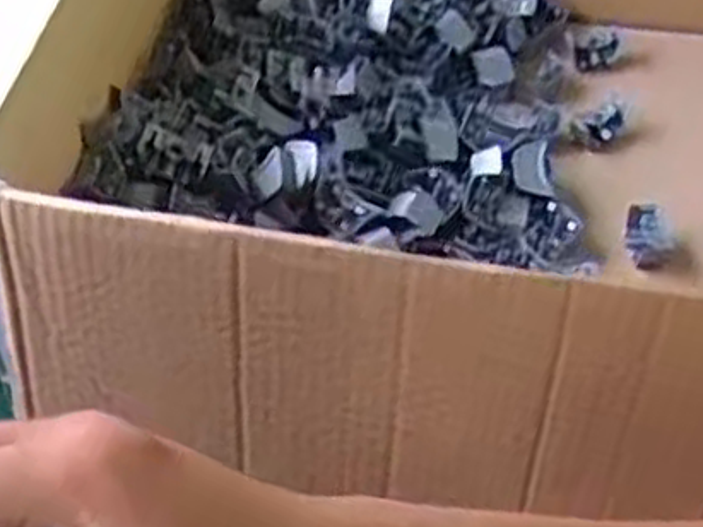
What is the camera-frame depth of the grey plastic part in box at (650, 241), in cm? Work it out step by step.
Edges: (650, 203), (650, 271)
Real size across the line of sight ~ 4.0 cm
Size in the image = 271 - 203 = 68 px
Focal length ~ 1110 px
Depth = focal length * real size / size in the image = 1110 * 4.0 / 68 = 65.3 cm
